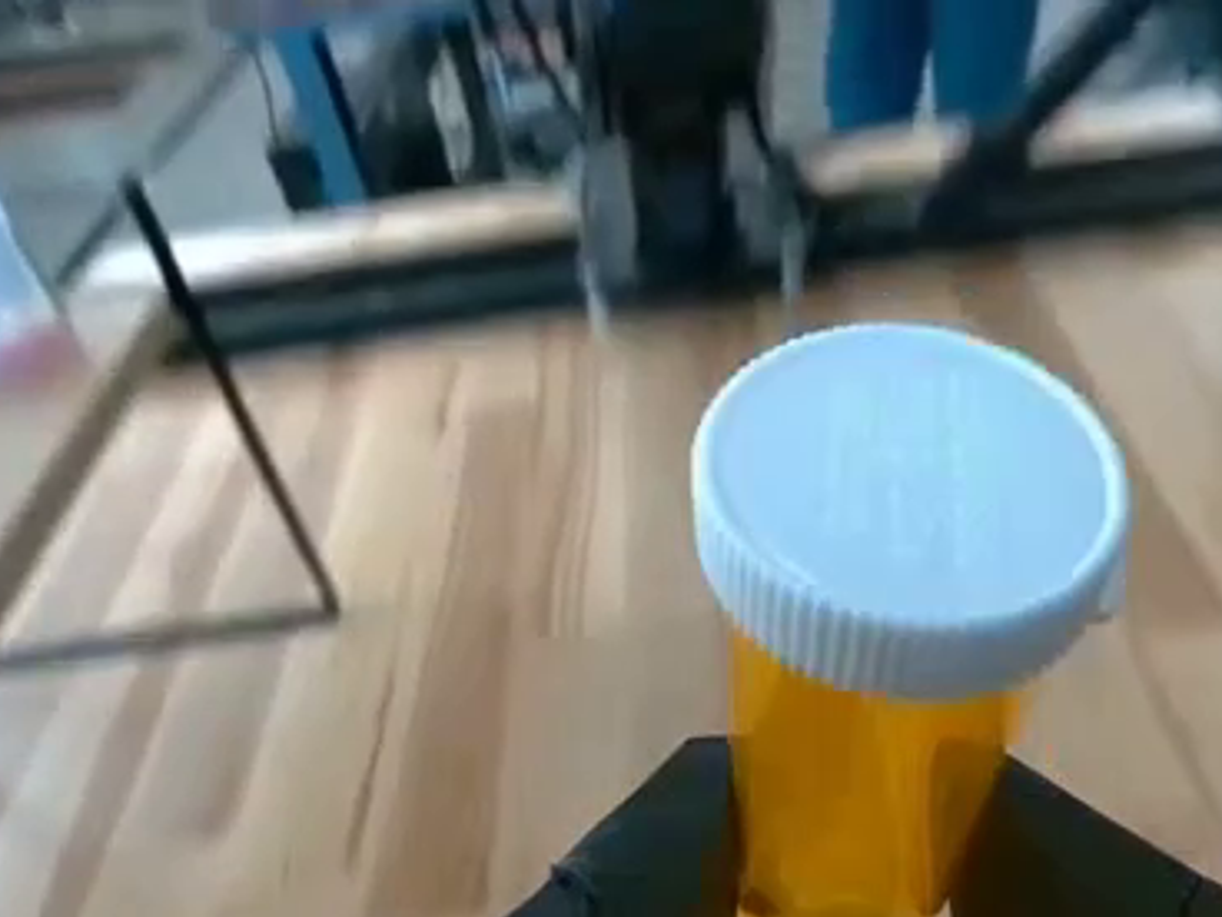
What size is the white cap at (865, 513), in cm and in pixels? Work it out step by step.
Physical size: about 2.7 cm
Edge pixels: (695, 513), (1127, 513)
Size in pixels = 1127 - 695 = 432 px
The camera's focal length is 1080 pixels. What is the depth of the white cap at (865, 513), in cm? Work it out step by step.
Depth = focal length * physical size / size in pixels = 1080 * 2.7 / 432 = 6.8 cm
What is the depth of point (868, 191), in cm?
59.5
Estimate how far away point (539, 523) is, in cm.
46.0
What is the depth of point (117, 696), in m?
0.410
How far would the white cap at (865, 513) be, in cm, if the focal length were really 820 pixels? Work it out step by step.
Depth = focal length * physical size / size in pixels = 820 * 2.7 / 432 = 5.1 cm
